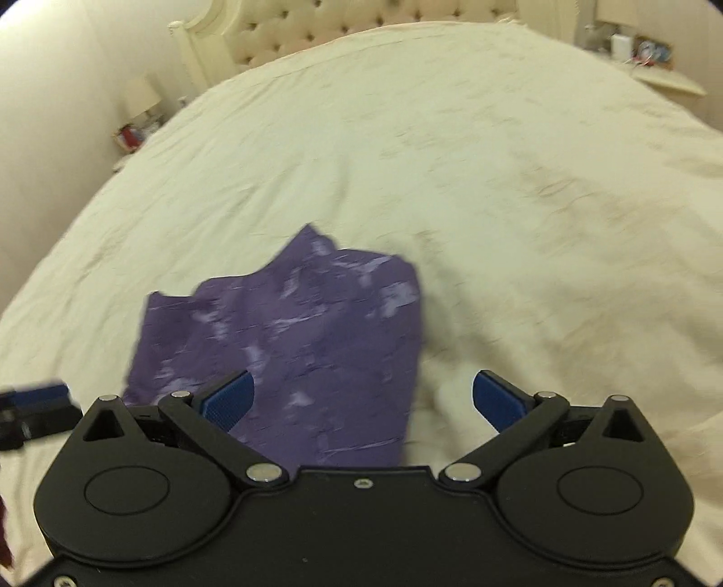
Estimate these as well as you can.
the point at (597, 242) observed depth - 21.6 centimeters
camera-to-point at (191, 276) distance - 38.4 centimeters
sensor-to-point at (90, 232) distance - 60.7 centimeters
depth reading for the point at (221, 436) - 6.9 centimeters
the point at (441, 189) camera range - 33.9 centimeters
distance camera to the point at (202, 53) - 112.2 centimeters
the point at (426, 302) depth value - 25.1 centimeters
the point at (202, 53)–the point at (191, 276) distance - 147.2 centimeters
